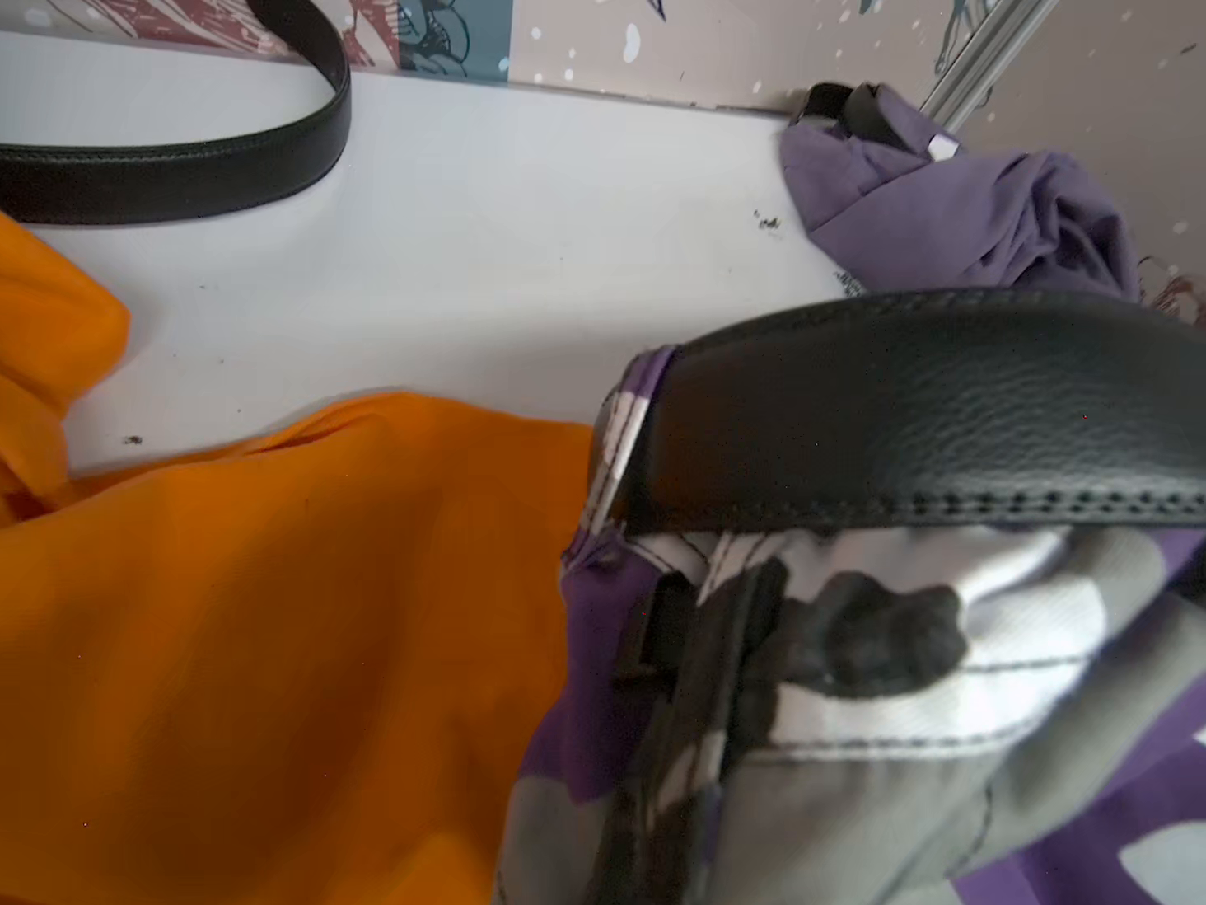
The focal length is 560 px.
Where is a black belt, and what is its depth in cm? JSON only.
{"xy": [1007, 406], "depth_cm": 6.7}
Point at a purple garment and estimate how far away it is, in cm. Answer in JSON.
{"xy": [974, 221], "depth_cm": 45.7}
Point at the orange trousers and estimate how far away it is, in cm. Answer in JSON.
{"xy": [216, 671], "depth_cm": 18.1}
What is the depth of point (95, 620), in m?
0.164
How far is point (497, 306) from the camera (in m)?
0.346
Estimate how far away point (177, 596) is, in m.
0.183
